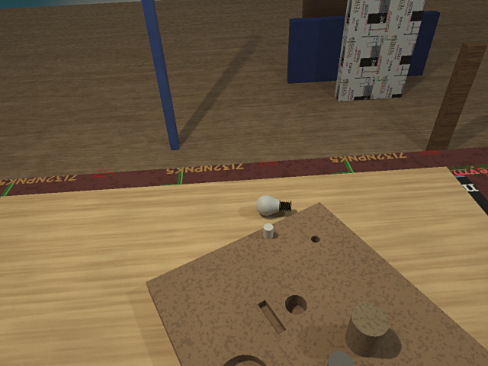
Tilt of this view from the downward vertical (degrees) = 51
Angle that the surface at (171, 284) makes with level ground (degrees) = 0
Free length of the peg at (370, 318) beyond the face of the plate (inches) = 1
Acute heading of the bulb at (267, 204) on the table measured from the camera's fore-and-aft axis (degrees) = 82
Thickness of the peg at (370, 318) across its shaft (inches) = 1
